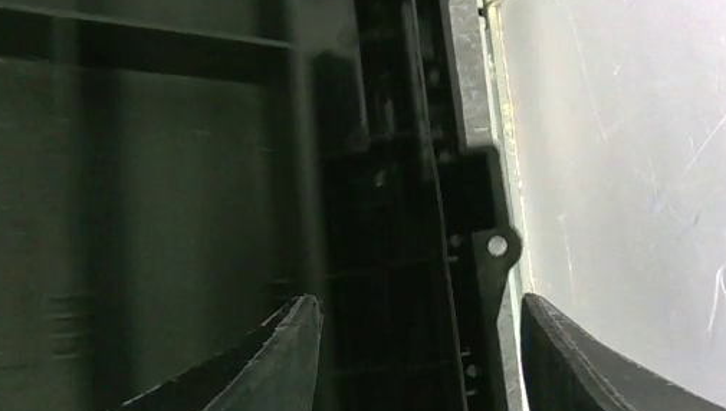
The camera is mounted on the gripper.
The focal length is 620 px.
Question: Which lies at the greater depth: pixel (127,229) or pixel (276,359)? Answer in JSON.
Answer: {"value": "pixel (127,229)"}

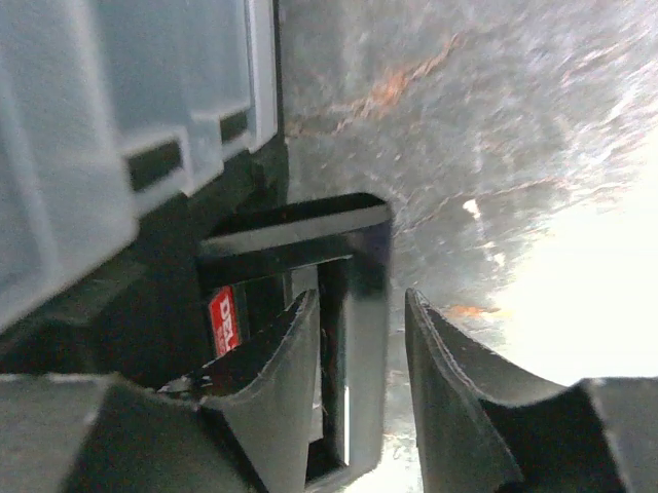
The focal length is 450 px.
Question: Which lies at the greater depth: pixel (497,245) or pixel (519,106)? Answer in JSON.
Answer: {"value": "pixel (497,245)"}

